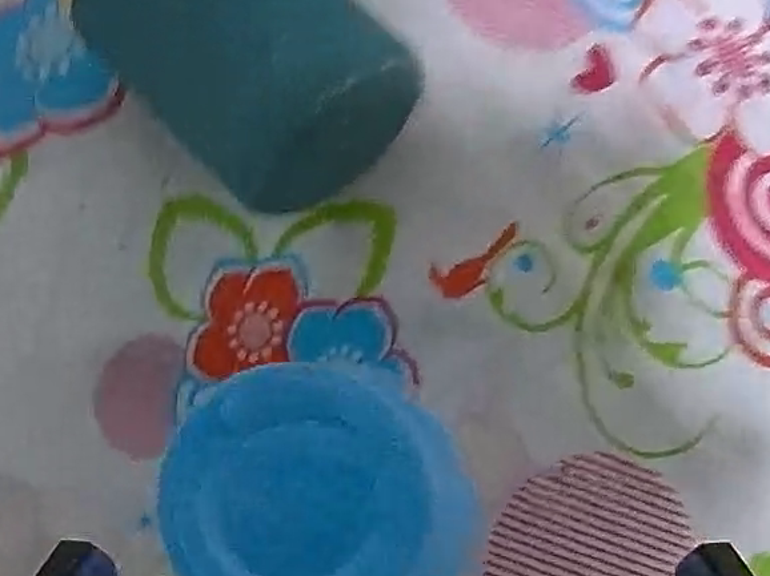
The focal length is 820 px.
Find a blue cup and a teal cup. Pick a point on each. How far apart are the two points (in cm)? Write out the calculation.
Blue cup: at (313, 496), depth: about 14.9 cm
Teal cup: at (248, 72), depth: about 20.3 cm
Gap across the image: about 10.1 cm
Depth gap = 20.3 - 14.9 = 5.4 cm
Straight-line distance = sqrt(gap across the image^2 + depth gap^2) = sqrt(10.1^2 + 5.4^2) = 11.5 cm
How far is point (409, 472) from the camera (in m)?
0.15
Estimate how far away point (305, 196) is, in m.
0.23
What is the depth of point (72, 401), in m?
0.24
